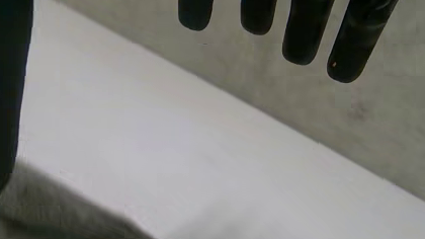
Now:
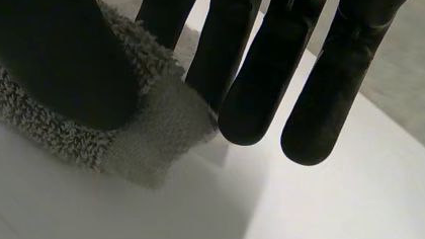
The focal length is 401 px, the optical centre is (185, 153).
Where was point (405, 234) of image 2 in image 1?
out of view
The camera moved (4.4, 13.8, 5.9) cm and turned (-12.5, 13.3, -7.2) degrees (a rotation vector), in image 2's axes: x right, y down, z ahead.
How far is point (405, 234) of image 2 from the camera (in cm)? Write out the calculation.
In image 1: out of view, so can't triangulate
Depth by eye ≈ 36.5 cm
